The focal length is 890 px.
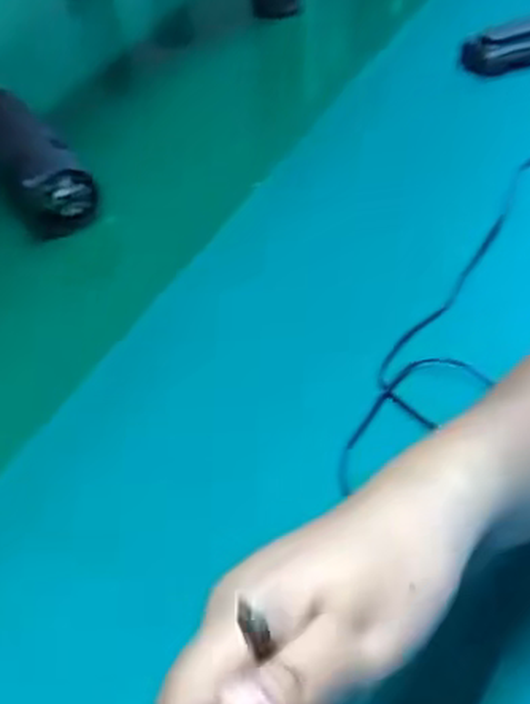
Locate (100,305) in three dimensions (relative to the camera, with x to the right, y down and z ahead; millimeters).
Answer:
(-139, -38, 765)

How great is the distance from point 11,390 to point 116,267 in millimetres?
136

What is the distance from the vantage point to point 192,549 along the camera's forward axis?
63.9 cm

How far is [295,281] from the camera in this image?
717 mm

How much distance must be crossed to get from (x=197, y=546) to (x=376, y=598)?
1.254 ft

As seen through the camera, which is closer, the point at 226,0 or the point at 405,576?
the point at 405,576

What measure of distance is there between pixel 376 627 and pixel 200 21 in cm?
95.1

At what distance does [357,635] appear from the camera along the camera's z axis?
10.47 inches

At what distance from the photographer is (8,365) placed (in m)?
0.724

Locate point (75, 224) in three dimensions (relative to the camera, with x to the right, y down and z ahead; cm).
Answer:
(-15.3, -10.1, 73.5)

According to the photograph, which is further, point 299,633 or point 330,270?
point 330,270

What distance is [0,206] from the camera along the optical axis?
29.48 inches

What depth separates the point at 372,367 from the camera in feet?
2.335

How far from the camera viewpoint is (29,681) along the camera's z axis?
0.568m

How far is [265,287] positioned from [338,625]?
1.531ft

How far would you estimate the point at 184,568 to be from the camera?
63.2 cm

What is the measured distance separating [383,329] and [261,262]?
111mm

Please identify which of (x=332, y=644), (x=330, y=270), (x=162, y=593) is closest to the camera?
(x=332, y=644)

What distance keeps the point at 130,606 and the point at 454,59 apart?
1.852 feet

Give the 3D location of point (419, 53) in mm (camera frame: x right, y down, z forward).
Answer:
(137, -262, 827)

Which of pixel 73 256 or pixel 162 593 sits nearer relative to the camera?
pixel 162 593

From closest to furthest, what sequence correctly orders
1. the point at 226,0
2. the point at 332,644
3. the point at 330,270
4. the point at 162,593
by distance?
the point at 332,644, the point at 162,593, the point at 330,270, the point at 226,0

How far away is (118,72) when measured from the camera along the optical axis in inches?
42.04
